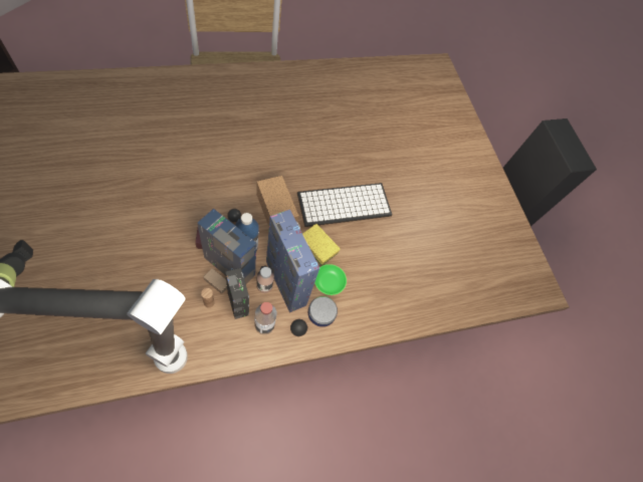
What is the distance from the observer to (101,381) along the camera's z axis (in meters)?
1.158

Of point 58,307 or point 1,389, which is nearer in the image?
point 58,307

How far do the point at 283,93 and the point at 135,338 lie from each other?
101.8 cm

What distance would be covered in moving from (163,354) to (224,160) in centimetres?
71.6

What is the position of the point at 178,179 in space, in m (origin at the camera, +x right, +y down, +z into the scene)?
(-0.466, -0.201, 1.462)

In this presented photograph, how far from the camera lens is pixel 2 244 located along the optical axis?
128.1cm

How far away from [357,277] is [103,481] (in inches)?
50.92

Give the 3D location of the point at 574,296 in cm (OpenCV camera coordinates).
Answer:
(135.7, 30.0, 241.4)

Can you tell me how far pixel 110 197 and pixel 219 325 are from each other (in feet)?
1.782

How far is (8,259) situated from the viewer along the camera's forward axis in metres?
0.951

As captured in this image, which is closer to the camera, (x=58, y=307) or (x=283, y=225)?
(x=58, y=307)

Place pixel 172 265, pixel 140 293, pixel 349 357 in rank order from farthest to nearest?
pixel 349 357
pixel 172 265
pixel 140 293

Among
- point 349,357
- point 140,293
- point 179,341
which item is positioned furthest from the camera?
point 349,357

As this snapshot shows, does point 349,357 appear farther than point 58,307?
Yes

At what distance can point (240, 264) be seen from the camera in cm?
116.8

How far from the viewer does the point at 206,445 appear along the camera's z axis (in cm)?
183.8

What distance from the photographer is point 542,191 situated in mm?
1994

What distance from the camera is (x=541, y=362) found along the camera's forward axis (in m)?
2.216

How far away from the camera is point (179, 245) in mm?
1358

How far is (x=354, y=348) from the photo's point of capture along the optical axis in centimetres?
129.2

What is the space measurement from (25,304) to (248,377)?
131.3cm

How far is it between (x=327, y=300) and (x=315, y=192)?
1.268ft

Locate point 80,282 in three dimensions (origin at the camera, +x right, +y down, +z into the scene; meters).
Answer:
(-0.677, 0.117, 1.264)
